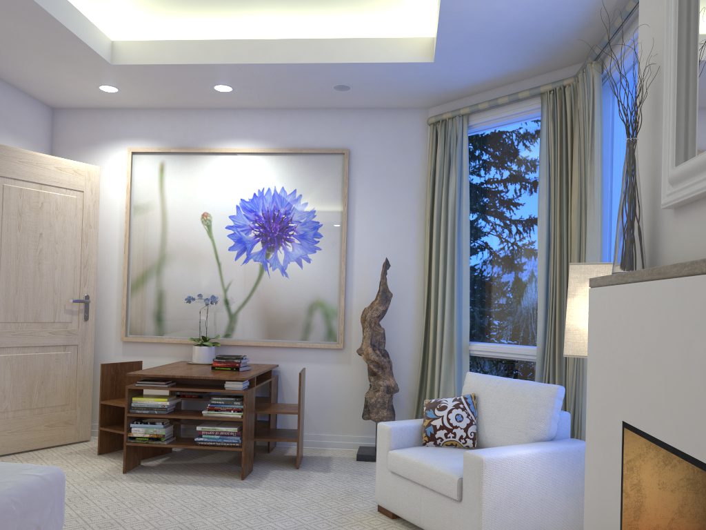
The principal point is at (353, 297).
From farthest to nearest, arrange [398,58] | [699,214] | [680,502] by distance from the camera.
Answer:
[398,58] > [680,502] > [699,214]

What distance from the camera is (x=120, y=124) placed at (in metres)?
4.66

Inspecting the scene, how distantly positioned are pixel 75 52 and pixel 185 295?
5.80 ft

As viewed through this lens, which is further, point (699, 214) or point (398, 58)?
point (398, 58)

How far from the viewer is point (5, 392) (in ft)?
13.1

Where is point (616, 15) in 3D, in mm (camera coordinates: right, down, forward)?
(1290, -1384, 2995)

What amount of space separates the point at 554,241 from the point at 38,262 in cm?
337

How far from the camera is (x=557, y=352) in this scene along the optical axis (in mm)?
3565

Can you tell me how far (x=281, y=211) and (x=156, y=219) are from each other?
3.15 feet

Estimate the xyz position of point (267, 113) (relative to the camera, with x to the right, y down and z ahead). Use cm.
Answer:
(-64, -137, 456)

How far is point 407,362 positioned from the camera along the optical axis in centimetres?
443

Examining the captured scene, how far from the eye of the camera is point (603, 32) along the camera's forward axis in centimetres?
318

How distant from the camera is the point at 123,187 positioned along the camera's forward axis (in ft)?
15.2

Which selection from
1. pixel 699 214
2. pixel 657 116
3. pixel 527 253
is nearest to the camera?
pixel 699 214

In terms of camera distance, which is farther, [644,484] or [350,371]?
[350,371]

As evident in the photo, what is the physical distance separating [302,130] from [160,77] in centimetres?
105

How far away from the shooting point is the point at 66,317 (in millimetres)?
4313

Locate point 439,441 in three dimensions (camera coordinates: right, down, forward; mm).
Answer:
(427, 707, 3010)

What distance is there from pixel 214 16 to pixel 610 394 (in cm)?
331

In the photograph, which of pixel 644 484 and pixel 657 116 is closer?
pixel 644 484

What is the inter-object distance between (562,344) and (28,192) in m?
3.57

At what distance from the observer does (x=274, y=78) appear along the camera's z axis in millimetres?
3950

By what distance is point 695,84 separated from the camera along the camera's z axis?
51.8 inches
